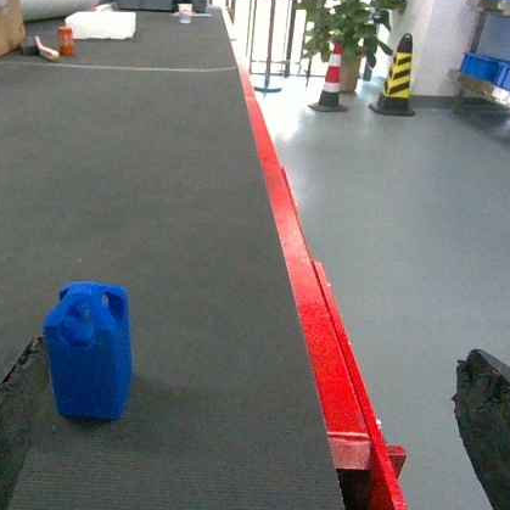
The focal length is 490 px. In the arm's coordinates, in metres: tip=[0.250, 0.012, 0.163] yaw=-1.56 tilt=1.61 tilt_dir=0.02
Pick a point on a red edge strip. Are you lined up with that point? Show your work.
Red edge strip: pixel (300, 279)
Going straight down, the gripper lands: below the picture
Error right in the picture ≈ 0.097 m
Error up in the picture ≈ 0.343 m
Picture right, in the arm's axes = (cos(yaw), sin(yaw)) = (cos(-1.56), sin(-1.56)) = (0.011, -1.000)
Picture up, in the arm's axes = (-sin(yaw), cos(yaw)) = (1.000, 0.011)
Move = error right * picture right + error up * picture up = 0.097 * (0.011, -1.000) + 0.343 * (1.000, 0.011) = (0.344, -0.093) m
Target = tip + move = (0.250, 0.012) + (0.344, -0.093) = (0.594, -0.081) m
Length of the move = sqrt(0.344^2 + (-0.093)^2) = 0.356 m
Lined up (within 0.02 m)? 0.356 >= 0.02, so no
